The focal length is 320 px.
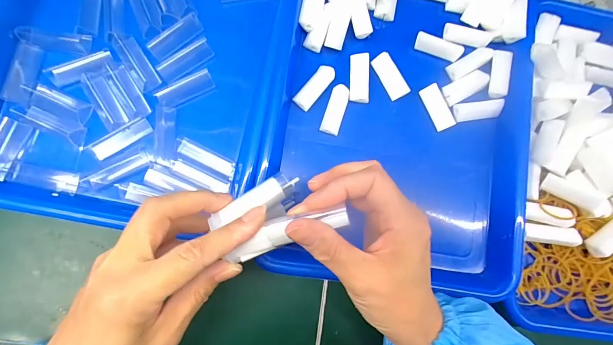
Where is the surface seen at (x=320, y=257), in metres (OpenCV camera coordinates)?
(0.009, 0.052, 0.195)

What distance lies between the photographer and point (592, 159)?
31.2 cm

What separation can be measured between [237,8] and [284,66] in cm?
9.0

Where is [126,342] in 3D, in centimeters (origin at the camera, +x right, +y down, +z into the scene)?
(-9.4, 8.9, 16.6)

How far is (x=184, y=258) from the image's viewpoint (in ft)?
0.585

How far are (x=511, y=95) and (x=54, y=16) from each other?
45.2 centimetres

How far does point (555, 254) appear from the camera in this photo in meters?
0.315

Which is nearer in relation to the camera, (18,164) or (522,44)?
(18,164)

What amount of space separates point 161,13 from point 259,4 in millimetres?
95

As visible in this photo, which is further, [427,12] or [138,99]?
[427,12]

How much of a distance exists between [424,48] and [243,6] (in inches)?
7.47

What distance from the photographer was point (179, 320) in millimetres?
195

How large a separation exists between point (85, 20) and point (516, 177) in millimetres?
430

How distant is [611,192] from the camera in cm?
31.7

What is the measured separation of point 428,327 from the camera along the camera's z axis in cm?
21.0

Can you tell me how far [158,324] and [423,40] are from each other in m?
0.335

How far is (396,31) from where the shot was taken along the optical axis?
0.328m

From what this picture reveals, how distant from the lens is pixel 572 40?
33.5cm

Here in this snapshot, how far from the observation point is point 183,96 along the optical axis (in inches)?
11.92

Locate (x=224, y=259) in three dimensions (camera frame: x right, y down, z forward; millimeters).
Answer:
(-53, 57, 207)
